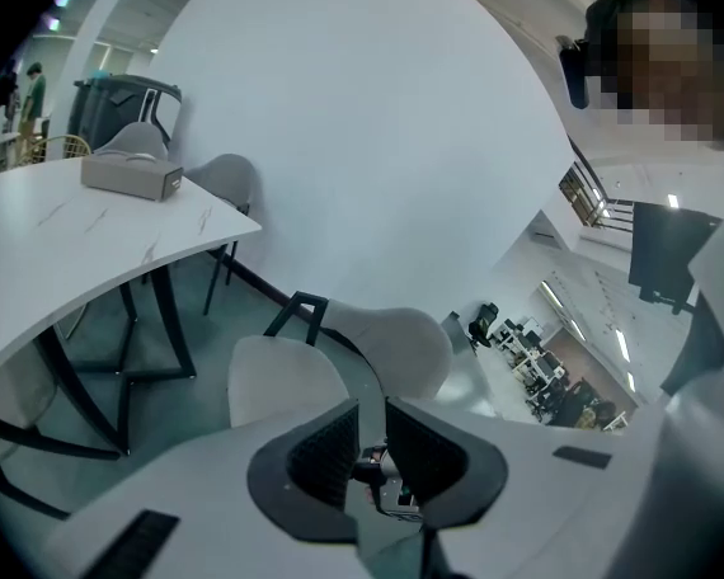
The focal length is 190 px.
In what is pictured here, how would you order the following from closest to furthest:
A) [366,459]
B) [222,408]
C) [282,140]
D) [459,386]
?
1. [366,459]
2. [222,408]
3. [282,140]
4. [459,386]

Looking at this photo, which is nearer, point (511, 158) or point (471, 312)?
point (511, 158)

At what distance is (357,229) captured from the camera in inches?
42.86

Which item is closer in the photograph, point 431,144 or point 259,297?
point 431,144

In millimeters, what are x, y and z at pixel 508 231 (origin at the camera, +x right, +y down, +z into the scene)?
(858, -356, 940)

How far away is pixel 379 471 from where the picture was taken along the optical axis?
21.7 centimetres

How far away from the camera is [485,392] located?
219.6cm

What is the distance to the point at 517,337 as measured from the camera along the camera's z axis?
160.07 inches

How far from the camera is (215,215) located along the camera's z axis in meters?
0.392

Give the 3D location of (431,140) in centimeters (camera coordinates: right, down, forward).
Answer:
(35.5, -80.2, 84.9)

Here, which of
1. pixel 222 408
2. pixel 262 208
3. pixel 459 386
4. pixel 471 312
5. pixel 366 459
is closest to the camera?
pixel 366 459

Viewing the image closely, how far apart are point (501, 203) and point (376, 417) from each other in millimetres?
1473

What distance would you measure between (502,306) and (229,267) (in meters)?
4.744

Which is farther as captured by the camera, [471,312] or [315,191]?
[471,312]

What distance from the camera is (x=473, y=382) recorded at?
7.228 ft

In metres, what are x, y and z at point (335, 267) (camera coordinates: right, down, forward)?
(-0.163, -0.140, 1.196)

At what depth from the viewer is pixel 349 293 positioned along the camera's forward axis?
1.247 m

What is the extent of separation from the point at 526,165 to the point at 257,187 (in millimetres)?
1621

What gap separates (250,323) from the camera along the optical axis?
3.584ft

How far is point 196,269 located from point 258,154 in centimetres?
87.3

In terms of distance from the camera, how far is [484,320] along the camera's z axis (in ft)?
11.561

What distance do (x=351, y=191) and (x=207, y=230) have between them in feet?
2.768

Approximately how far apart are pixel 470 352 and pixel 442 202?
3.047 meters
